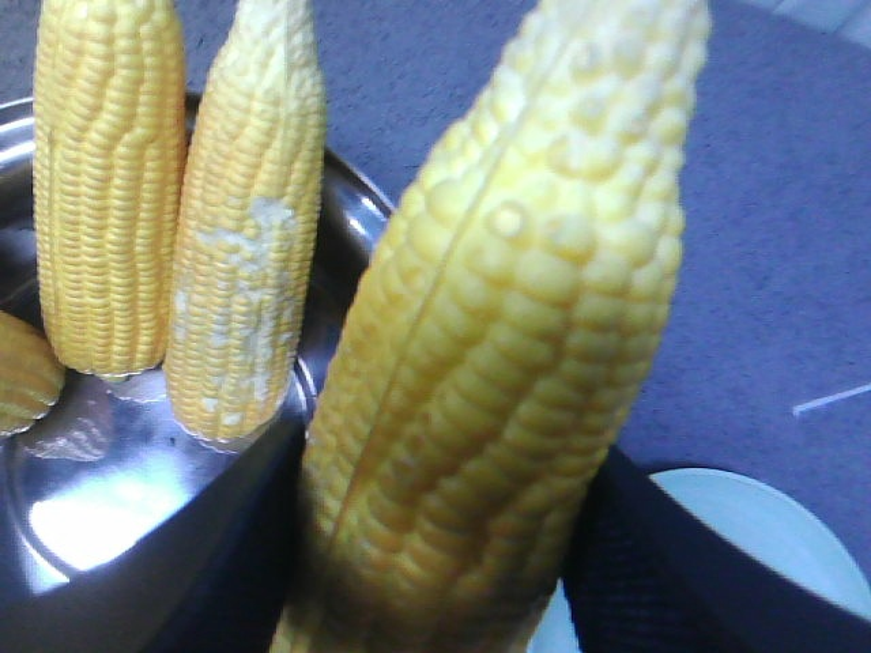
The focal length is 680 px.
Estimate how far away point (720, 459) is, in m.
0.404
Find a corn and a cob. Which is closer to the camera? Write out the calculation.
Corn: pixel (491, 363), depth ≈ 8.2 cm
Cob: pixel (110, 55), depth ≈ 19.9 cm
Comparison: 8.2 < 19.9
Closer: corn
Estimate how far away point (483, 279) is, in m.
0.079
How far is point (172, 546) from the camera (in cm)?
7.8
